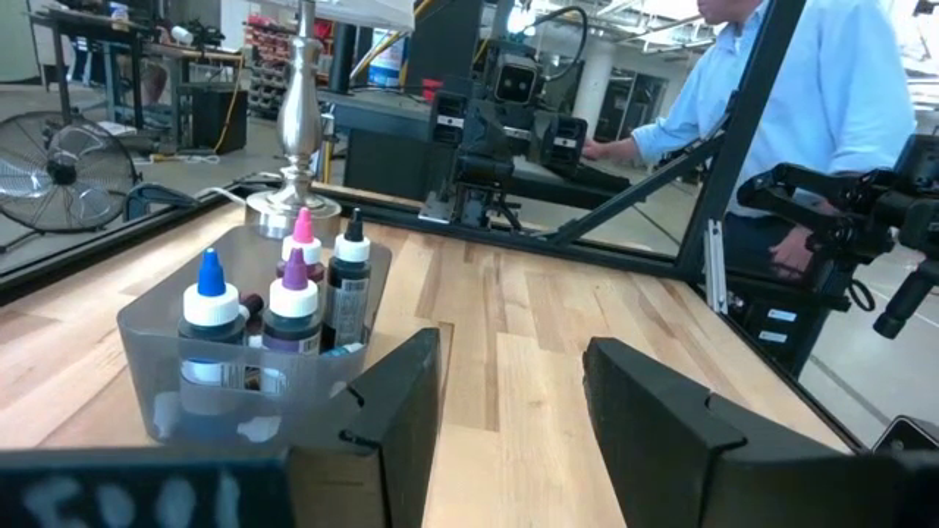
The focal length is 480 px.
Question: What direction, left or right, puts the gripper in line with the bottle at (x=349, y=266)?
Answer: Left

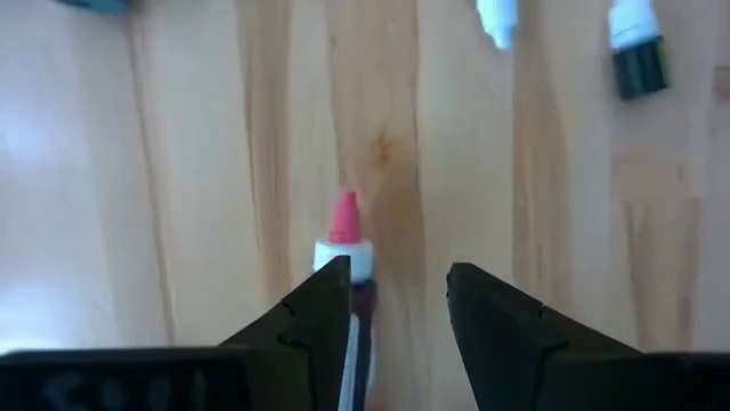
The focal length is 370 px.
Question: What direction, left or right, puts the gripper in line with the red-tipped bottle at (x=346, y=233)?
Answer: Left

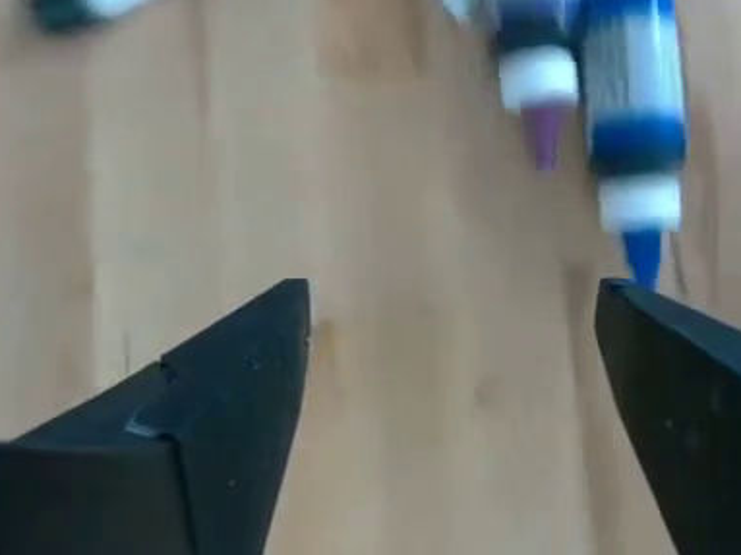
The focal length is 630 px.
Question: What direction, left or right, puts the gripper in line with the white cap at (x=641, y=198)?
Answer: Right

